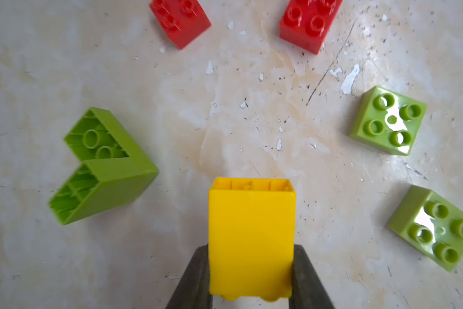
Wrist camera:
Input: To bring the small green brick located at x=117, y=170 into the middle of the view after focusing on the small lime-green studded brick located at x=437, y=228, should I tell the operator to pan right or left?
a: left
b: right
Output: a
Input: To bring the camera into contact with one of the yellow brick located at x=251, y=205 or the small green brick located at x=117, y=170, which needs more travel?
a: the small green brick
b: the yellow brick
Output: a
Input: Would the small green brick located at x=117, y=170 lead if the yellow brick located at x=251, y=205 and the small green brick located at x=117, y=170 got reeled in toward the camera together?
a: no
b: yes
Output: a
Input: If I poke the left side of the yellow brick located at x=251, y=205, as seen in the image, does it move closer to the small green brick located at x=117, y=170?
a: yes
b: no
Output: b
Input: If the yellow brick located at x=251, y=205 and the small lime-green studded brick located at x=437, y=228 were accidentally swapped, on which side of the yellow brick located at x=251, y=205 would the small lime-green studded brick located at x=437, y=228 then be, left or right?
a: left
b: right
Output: a
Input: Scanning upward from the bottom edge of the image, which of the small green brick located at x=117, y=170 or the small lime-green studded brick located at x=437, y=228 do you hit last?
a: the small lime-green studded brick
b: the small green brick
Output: b
